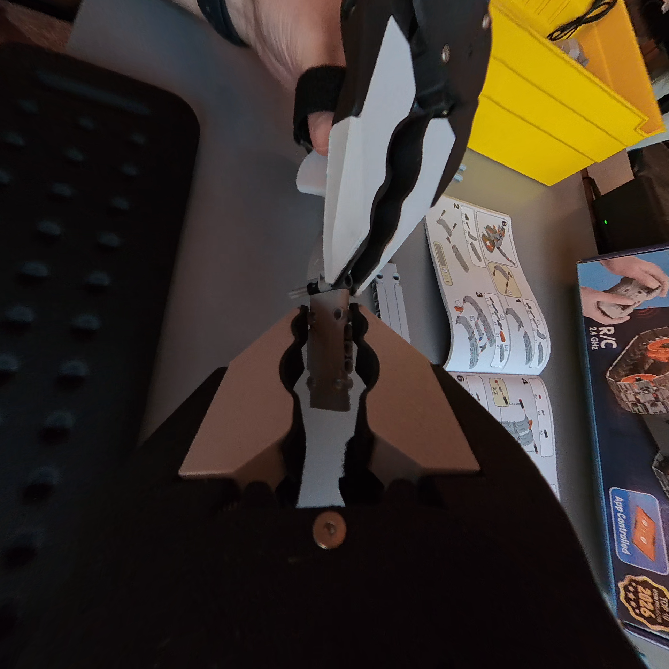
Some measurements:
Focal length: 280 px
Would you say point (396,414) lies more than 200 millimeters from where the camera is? no
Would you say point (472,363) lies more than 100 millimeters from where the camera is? yes
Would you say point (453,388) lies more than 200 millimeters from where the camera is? no
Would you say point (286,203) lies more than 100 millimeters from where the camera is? yes
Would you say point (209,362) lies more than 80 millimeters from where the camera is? yes
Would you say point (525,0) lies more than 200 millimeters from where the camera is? yes
